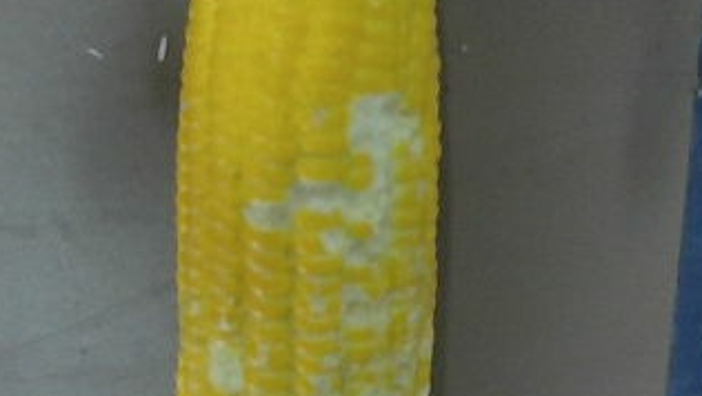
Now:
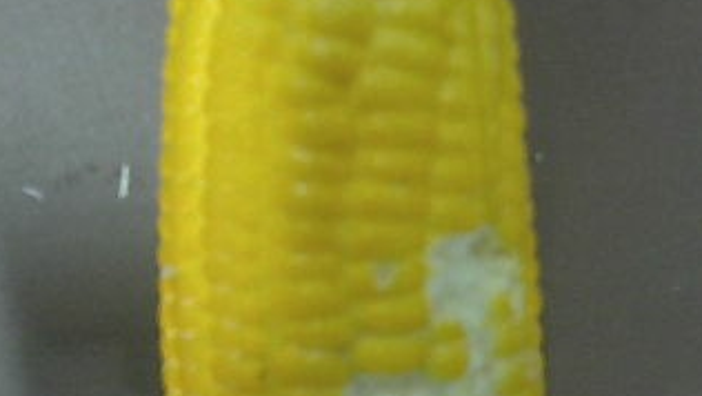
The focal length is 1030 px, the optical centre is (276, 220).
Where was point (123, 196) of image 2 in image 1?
[161, 58]
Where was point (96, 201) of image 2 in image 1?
[140, 60]
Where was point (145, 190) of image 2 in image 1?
[175, 51]
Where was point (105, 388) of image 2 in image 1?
[138, 201]
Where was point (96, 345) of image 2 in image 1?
[134, 169]
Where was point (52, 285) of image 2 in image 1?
[104, 122]
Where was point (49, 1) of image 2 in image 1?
out of view
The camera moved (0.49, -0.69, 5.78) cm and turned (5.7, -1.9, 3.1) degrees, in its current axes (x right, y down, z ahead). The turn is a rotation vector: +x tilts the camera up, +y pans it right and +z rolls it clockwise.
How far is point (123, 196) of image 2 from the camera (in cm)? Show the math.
Match in image 1: (161, 58)
Lens distortion: small
With the camera's turn undone = (161, 58) rotated by (-5.7, 1.9, -3.1) degrees = (191, 167)
Shift in x = 191 - 123 = 68 px
Pixels from centre = 191 - 276 = -85 px
Depth = (focal length · move right - pixels from centre · move ahead) / shift = (1030 · 0.49 - (-85) · 5.78) / 68 = (504.7 - (-491.3)) / 68 = 996 / 68 = 14.6 cm
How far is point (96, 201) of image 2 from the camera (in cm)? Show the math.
Match in image 1: (140, 60)
Lens distortion: small
With the camera's turn undone = (140, 60) rotated by (-5.7, 1.9, -3.1) degrees = (170, 171)
Shift in x = 170 - 96 = 74 px
Pixels from centre = 170 - 276 = -106 px
Depth = (focal length · move right - pixels from centre · move ahead) / shift = (1030 · 0.49 - (-106) · 5.78) / 74 = (504.7 - (-612.68)) / 74 = 1117.38 / 74 = 15.1 cm
